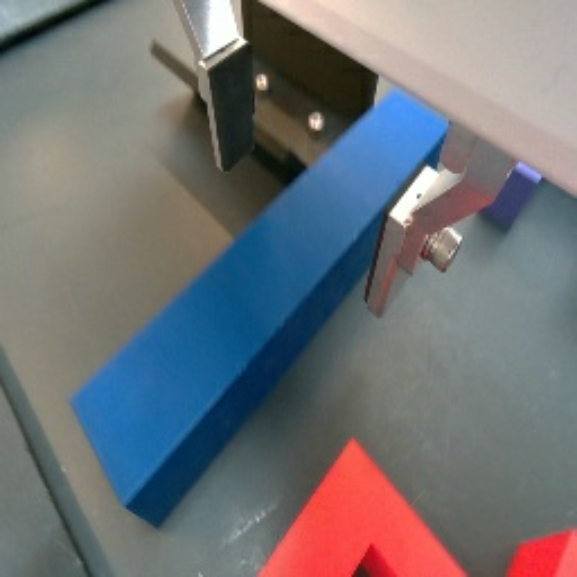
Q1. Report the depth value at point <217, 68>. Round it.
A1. 6 in

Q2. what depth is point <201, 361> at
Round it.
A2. 5 in

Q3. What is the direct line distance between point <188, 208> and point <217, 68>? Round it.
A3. 3 in

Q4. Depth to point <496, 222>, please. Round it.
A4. 8 in

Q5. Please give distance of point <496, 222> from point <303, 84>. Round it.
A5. 6 in

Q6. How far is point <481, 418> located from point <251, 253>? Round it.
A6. 5 in

